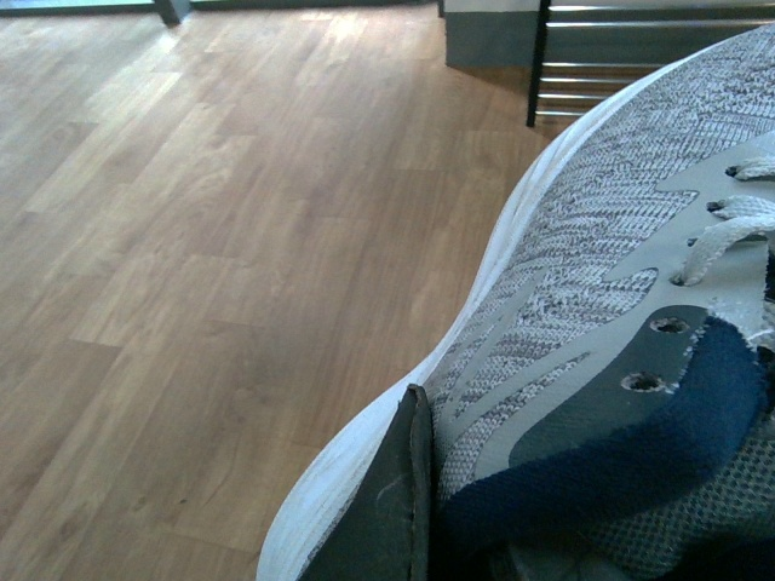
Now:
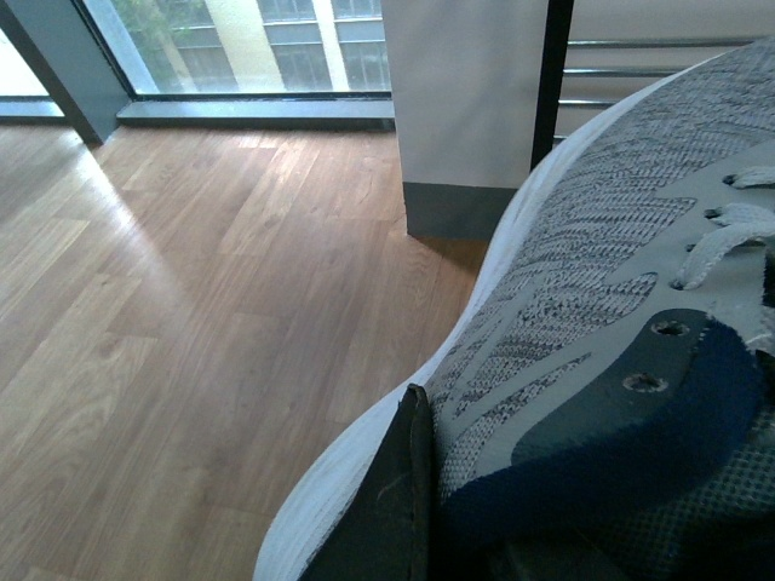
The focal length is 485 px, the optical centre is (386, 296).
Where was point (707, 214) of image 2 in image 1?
moved
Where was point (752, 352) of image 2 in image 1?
on the gripper
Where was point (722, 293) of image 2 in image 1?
moved
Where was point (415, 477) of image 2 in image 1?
on the gripper
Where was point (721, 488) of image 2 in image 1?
on the gripper
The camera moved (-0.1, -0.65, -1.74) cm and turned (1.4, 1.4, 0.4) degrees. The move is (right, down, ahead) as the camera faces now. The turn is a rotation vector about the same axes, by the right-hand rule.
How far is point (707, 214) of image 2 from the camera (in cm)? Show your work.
Match in image 1: it moved, so can't triangulate
Depth by eye: about 9.8 cm
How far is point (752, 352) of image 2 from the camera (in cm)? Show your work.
Match in image 1: it moves with the camera, so can't triangulate
Depth by eye: about 6.6 cm
